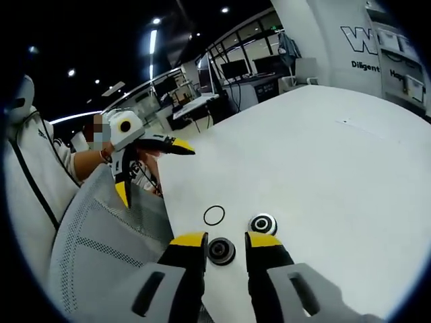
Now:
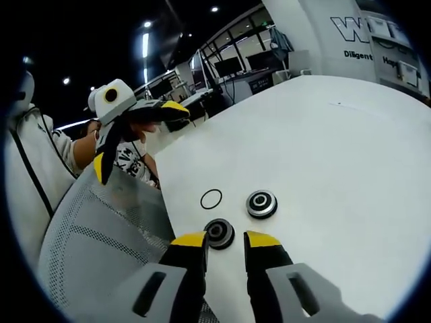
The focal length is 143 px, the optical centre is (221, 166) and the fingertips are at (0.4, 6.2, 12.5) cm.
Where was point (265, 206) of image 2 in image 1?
[266, 230]
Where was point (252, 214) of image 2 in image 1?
[253, 231]
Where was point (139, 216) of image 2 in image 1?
[143, 224]
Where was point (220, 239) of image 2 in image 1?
[222, 258]
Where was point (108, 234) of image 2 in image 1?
[114, 247]
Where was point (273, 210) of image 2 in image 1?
[273, 233]
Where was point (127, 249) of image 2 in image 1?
[133, 261]
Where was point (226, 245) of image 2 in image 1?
[228, 262]
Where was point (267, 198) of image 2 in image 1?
[268, 223]
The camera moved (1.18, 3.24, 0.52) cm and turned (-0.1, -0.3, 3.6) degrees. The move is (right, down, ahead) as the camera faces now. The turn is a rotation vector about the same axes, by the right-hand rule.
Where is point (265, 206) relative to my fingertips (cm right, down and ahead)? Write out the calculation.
Match in image 1: (266, 230)
Lens distortion: too large to triangulate
Depth by eye ≈ 17.5 cm
Right of the camera ≈ 5.7 cm
Down from the camera ≈ 5.2 cm
Offset = (right, down, depth) − fingertips = (5.7, 5.2, 17.5) − (0.4, 6.2, 12.5) = (5.3, -1.0, 5.0) cm
Between the fingers? no
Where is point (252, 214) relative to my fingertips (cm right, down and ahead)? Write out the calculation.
Match in image 1: (253, 231)
Lens distortion: too large to triangulate
Depth by eye ≈ 17.9 cm
Right of the camera ≈ 4.0 cm
Down from the camera ≈ 6.4 cm
Offset = (right, down, depth) − fingertips = (4.0, 6.4, 17.9) − (0.4, 6.2, 12.5) = (3.6, 0.2, 5.4) cm
Between the fingers? no
